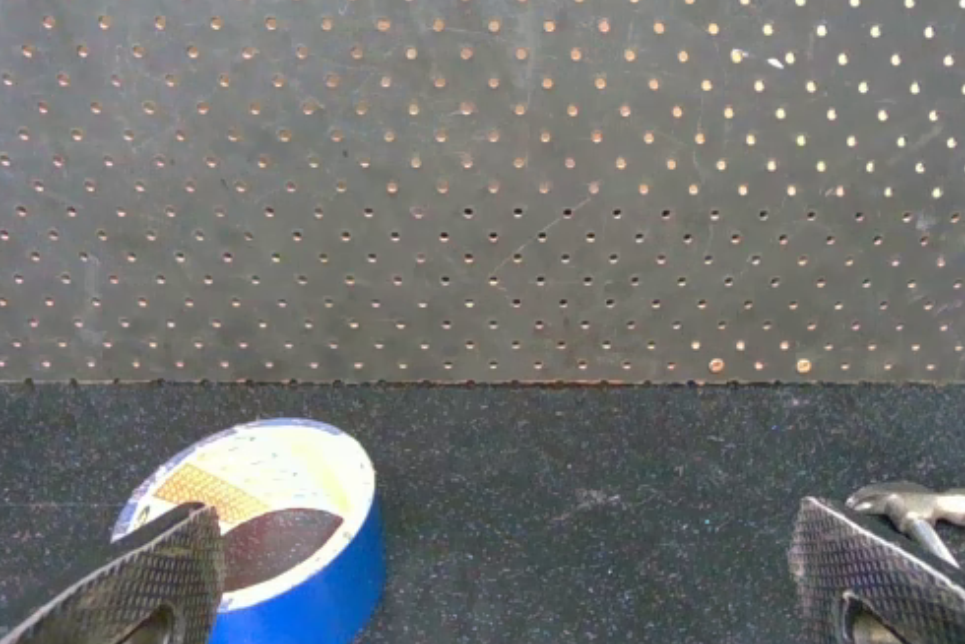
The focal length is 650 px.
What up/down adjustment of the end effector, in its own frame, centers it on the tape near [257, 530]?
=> The up/down offset of the tape near [257, 530] from the tool axis, in the gripper frame, is 14.5 cm down.
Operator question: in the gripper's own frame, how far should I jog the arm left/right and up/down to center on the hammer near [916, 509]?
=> The in-plane displacement from the gripper axis to the hammer near [916, 509] amounts to 17.0 cm to the right and 12.7 cm down.
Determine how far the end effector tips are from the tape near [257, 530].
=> The separation between the fingertips and the tape near [257, 530] measures 22.5 cm.
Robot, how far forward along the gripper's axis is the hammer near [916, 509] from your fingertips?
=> The forward offset of the hammer near [916, 509] from the gripper's fingertips along the gripper's pointing direction is 12.9 cm.
